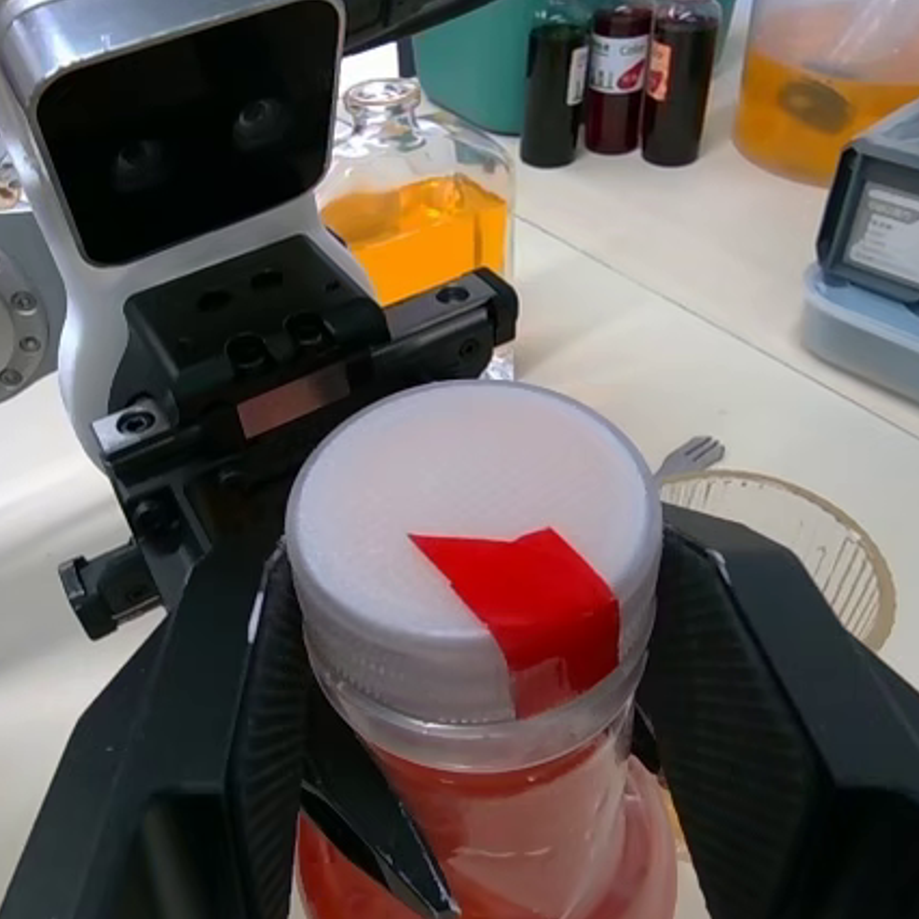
> will need to grip the white cap at (473, 540), how wide is it
3.2 centimeters
> Report the depth value at the white cap at (473, 540).
7.8 centimeters
